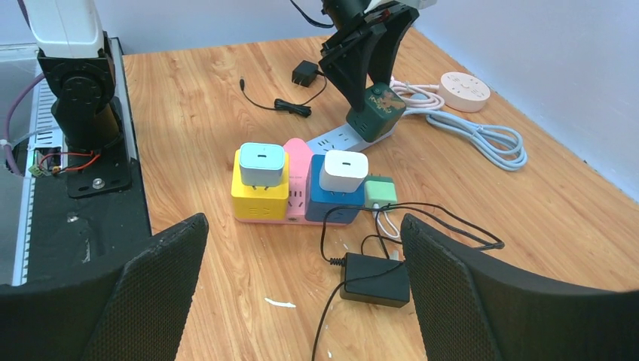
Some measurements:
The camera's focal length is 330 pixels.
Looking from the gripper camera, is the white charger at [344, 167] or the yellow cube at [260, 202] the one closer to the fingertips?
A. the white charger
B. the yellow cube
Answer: A.
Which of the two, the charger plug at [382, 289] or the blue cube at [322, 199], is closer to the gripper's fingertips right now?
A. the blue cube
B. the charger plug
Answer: A.
